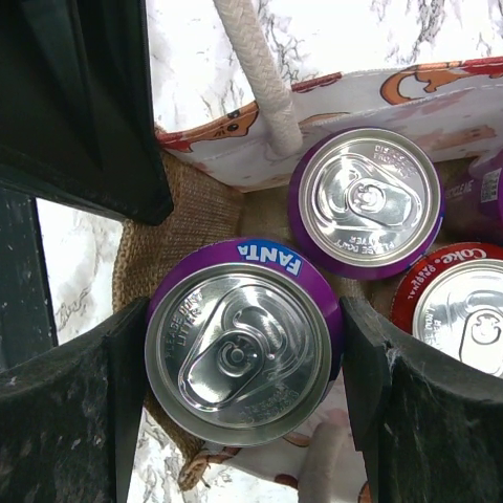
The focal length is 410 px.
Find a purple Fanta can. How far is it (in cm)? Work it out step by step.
Pixel: (244, 341)
Endpoints: (243, 238), (243, 445)
Span in pixels = 445 - 238 = 207 px
Real span ≈ 6.1 cm
Distance from the camera = focal length · real span / span in pixels = 410 · 6.1 / 207 = 12.1 cm
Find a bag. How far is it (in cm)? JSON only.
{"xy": [460, 109], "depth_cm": 16.8}
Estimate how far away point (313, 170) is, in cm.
16.3
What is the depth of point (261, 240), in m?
0.13
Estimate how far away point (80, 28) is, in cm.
9.3
